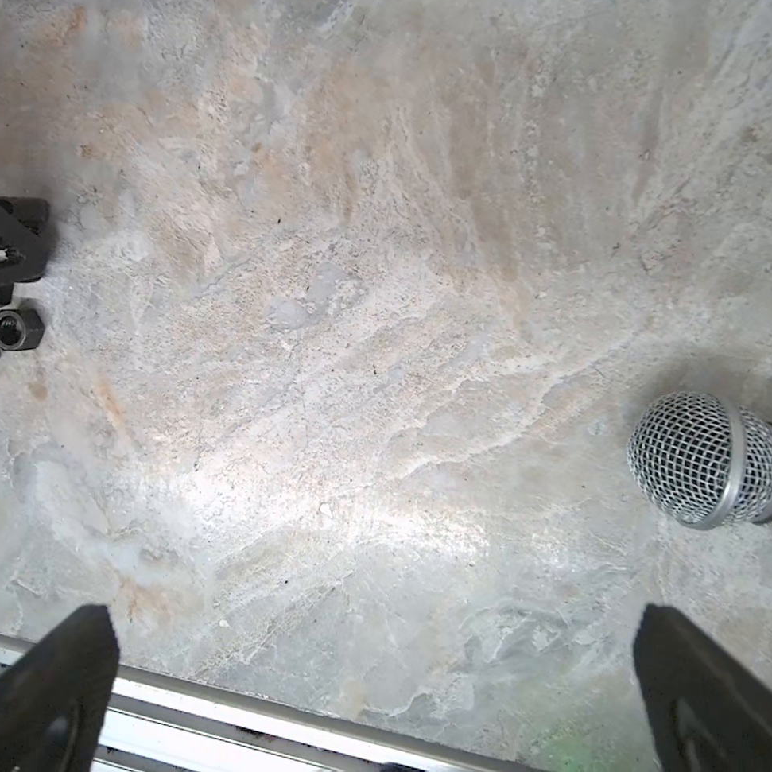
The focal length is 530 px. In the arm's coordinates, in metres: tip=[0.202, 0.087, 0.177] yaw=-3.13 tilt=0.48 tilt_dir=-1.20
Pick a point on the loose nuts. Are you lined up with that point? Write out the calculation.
Loose nuts: pixel (19, 329)
Spot straight below the gripper: (429, 431)
Gap right in the picture: about -0.221 m
Gap up in the picture: about 0.048 m
Picture right, in the arm's axes = (cos(yaw), sin(yaw)) = (cos(-3.13), sin(-3.13)) = (-1.000, -0.012)
Picture up, in the arm's axes = (-sin(yaw), cos(yaw)) = (0.012, -1.000)
Move = gap right * picture right + gap up * picture up = -0.221 * (-1.000, -0.012) + 0.048 * (0.012, -1.000) = (0.222, -0.045) m
Target = tip + move = (0.202, 0.087) + (0.222, -0.045) = (0.424, 0.042) m
Distance to move = sqrt(0.222^2 + (-0.045)^2) = 0.227 m
Lined up (within 0.02 m)? 0.227 >= 0.02, so no
